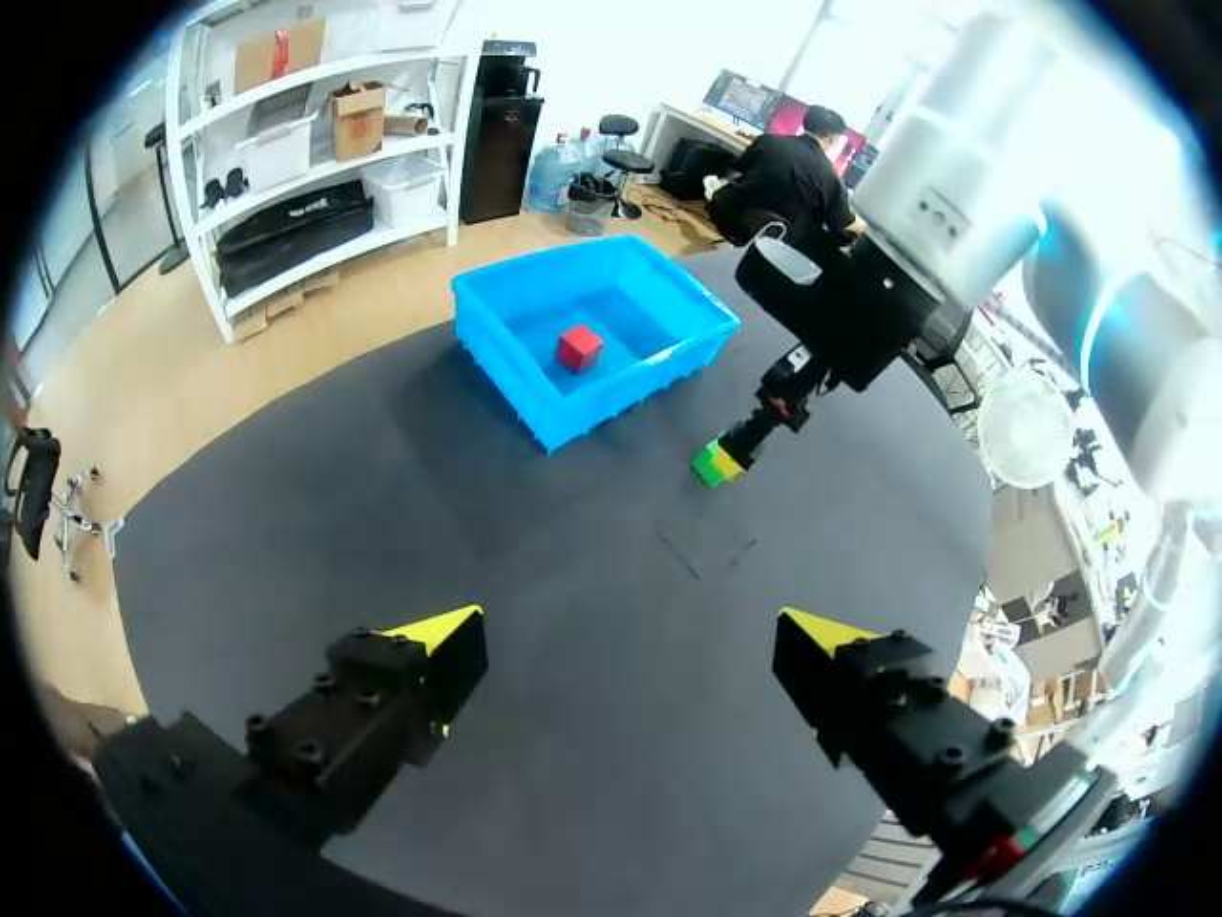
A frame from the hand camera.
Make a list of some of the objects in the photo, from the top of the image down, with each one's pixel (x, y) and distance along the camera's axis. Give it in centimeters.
- black stool: [617, 157]; 172.2 cm
- black bag: [692, 161]; 214.8 cm
- water bottle: [554, 167]; 160.2 cm
- white plastic box: [403, 190]; 111.1 cm
- trash can: [590, 197]; 162.2 cm
- cardboard box: [325, 279]; 113.2 cm
- blue plastic bin: [659, 325]; 43.5 cm
- red cube: [579, 348]; 33.9 cm

